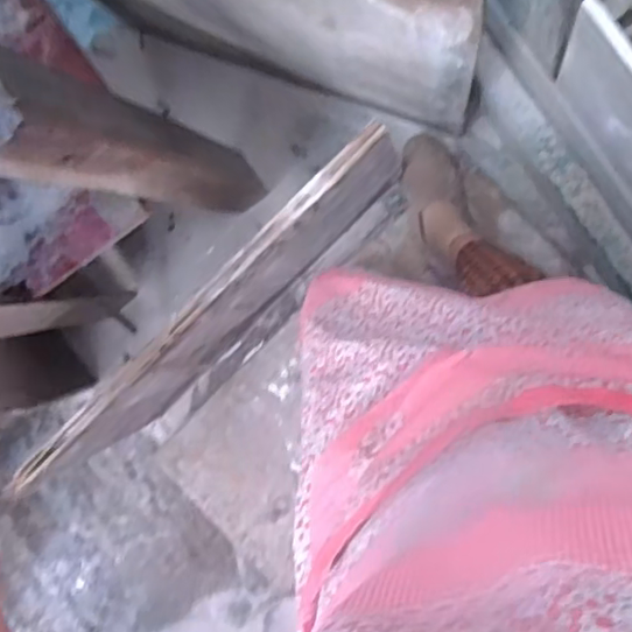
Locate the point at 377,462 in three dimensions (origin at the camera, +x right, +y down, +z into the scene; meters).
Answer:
(0.043, 0.097, 0.475)

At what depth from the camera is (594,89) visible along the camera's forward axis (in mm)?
658

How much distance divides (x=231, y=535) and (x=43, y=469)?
46.5 cm

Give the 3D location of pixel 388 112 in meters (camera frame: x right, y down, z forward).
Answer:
(0.114, -0.315, 1.068)

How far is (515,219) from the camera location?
1062 millimetres

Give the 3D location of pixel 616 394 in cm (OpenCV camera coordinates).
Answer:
(17.2, 4.5, 38.7)

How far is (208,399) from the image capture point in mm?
1197

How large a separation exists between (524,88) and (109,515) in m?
0.95

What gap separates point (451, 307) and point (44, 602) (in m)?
1.02

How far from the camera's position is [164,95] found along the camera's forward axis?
118.8cm

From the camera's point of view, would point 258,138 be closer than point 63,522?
Yes

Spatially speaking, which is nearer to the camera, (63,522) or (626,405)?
(626,405)

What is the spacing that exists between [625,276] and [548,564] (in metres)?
0.74

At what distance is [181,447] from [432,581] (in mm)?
968

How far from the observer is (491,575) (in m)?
0.26

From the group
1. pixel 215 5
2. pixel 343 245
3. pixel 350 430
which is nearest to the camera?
pixel 350 430

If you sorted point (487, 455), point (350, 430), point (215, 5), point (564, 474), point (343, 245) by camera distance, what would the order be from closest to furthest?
point (564, 474) → point (487, 455) → point (350, 430) → point (215, 5) → point (343, 245)

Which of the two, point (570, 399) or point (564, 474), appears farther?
point (570, 399)

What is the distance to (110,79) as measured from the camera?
4.016 ft

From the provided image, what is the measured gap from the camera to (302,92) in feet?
3.72

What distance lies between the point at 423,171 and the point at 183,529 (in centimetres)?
71.0

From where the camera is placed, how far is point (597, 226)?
2.912ft

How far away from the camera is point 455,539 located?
0.30 m
